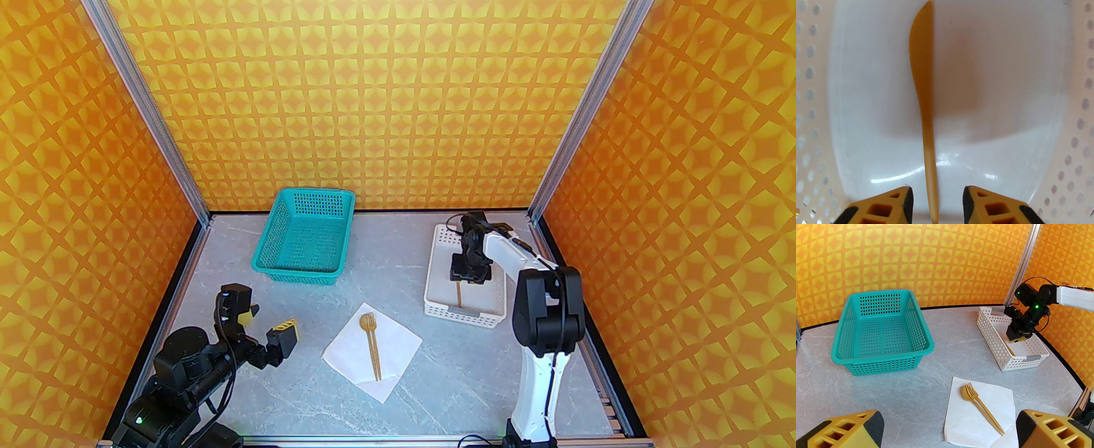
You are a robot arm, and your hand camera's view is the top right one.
Query: For a straight-on approach to the knife near [922, 78], what lateral and vertical repositioning does the gripper need first?
[a] left by 10 millimetres, down by 50 millimetres
[b] left by 10 millimetres, up by 50 millimetres
Result: b
Query: Moving forward 60 millimetres along where it's aimed, does the hand stay short of the knife near [922, 78]?
[a] No
[b] Yes
Result: a
